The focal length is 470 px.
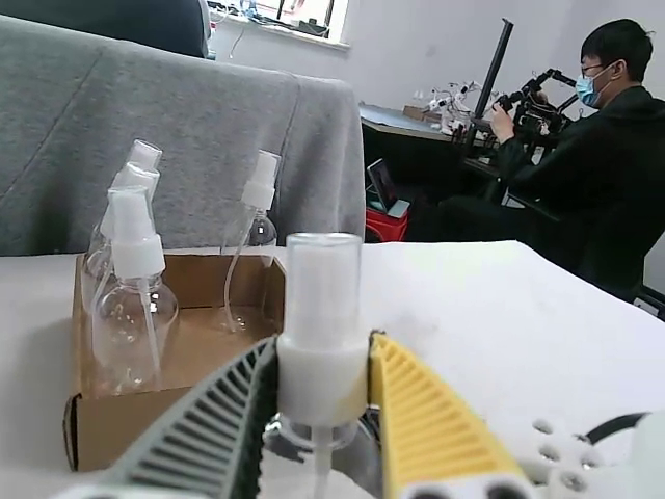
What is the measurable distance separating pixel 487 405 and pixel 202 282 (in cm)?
26.4

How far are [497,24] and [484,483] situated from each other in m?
3.57

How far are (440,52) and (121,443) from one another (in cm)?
335.1

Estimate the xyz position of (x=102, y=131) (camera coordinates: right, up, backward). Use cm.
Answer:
(-20.6, 10.6, -42.0)

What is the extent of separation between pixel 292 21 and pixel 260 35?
22.2cm

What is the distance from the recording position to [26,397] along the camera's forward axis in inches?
11.54

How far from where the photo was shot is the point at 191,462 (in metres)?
0.08

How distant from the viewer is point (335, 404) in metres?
0.12

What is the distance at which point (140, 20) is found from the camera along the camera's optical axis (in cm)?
77.7

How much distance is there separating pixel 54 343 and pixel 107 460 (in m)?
0.13

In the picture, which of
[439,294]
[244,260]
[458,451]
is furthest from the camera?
[439,294]

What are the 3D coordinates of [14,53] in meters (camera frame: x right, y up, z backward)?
(-0.258, 0.159, -0.378)

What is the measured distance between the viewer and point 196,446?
8.5 centimetres

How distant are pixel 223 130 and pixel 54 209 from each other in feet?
0.57

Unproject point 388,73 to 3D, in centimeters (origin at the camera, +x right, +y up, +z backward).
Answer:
(36.9, 120.0, -318.4)

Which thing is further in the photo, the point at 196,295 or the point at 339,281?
the point at 196,295

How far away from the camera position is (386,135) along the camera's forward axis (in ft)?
8.40

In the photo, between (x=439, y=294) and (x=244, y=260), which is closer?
(x=244, y=260)

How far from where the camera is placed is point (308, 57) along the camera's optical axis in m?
3.08

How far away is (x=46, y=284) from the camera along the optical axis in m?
0.41

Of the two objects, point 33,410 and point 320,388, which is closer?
point 320,388

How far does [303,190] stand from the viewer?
0.58 meters

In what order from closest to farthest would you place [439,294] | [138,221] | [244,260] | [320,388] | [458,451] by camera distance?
[458,451]
[320,388]
[138,221]
[244,260]
[439,294]
